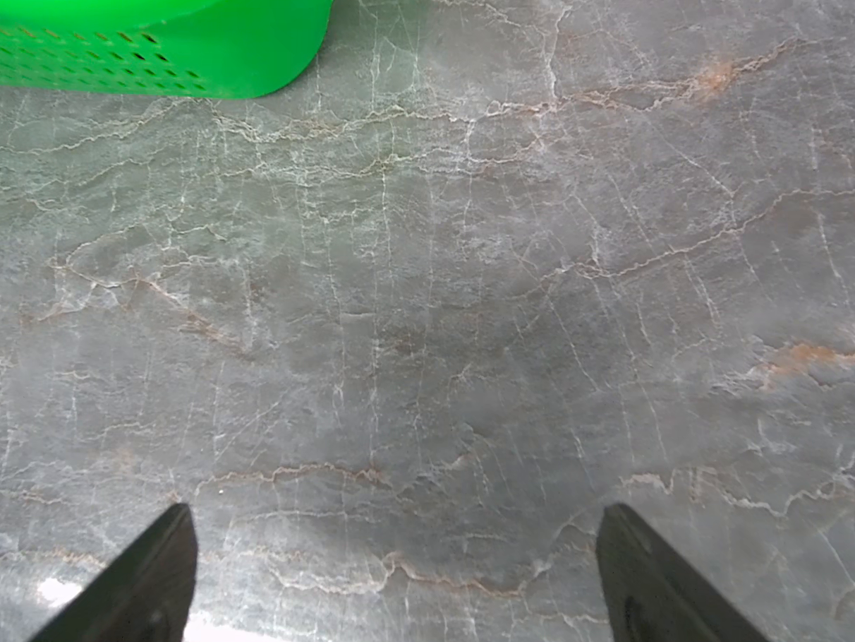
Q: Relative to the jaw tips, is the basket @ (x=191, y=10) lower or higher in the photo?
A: higher
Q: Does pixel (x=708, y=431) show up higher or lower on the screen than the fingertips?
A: higher
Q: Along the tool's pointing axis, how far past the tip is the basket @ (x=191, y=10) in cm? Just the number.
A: 5.1
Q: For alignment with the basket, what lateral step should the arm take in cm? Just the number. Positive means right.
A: -4.3
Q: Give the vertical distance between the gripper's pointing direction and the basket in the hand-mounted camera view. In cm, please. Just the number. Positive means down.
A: -8.8
